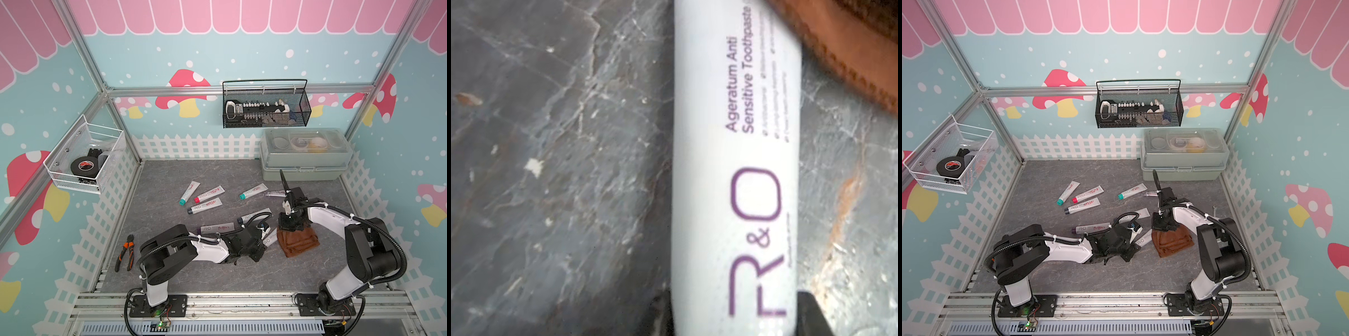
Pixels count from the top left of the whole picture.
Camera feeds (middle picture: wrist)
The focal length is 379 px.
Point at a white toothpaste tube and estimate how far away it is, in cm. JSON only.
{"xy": [735, 132], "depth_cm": 9.4}
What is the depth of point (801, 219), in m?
0.12
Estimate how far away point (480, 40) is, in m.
0.11
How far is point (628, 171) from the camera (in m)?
0.11
